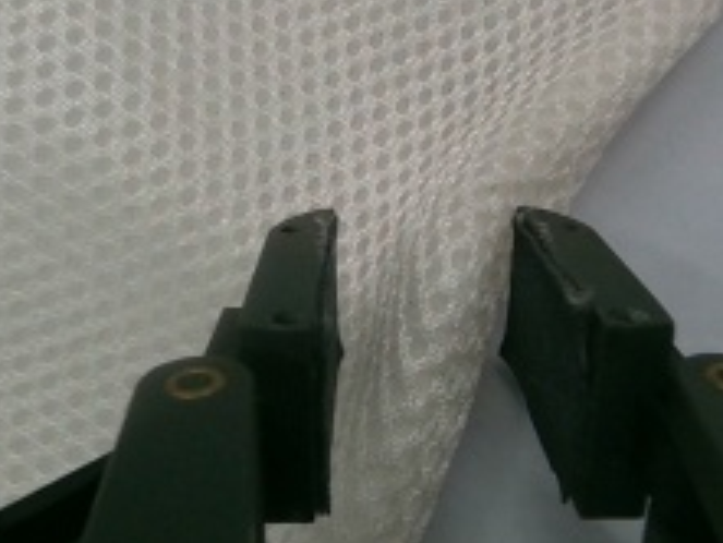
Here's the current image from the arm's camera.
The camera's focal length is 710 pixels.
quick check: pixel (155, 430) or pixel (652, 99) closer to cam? Pixel (155, 430).
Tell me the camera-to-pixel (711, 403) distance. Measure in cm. 6.3 centimeters.
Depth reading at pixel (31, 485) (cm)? 10.3 centimeters.
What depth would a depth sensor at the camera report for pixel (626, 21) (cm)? 10.9 centimeters.
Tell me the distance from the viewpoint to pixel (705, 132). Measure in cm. 12.4 centimeters.
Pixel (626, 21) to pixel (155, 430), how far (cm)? 9.2 centimeters.
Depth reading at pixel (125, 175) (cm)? 11.7 centimeters.
